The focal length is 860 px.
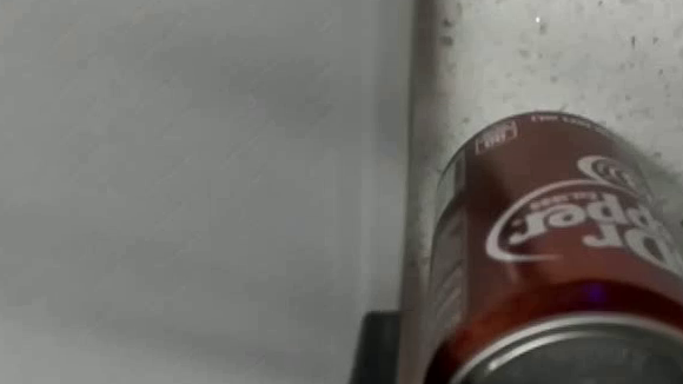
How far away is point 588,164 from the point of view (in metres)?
0.185

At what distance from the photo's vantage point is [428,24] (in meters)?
0.216

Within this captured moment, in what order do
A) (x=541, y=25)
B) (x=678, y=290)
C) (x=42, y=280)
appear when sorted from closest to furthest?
(x=678, y=290), (x=541, y=25), (x=42, y=280)

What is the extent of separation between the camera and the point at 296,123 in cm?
22.9

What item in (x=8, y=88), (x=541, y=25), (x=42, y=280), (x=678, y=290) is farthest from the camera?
(x=42, y=280)

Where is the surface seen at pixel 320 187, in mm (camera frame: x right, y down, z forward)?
(-5, -1, 235)

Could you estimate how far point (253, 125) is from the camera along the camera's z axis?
0.230 m

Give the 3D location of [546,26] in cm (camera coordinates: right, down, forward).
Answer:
(5.1, -4.1, 21.3)

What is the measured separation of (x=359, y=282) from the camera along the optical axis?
0.244 metres

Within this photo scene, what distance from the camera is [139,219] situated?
0.245 m

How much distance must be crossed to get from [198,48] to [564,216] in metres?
0.109

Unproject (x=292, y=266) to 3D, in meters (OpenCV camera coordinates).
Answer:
(-0.013, 0.021, 0.245)

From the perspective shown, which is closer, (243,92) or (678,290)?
(678,290)

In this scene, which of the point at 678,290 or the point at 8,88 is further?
the point at 8,88

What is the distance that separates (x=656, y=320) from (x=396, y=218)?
10.6cm

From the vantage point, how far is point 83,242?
250 millimetres

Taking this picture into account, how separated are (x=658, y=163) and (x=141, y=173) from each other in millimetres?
139

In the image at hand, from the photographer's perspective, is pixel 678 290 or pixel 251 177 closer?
pixel 678 290

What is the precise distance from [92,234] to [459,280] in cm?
12.7

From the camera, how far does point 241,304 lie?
25.2 centimetres

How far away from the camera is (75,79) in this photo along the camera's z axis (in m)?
0.232

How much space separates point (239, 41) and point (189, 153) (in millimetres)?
34
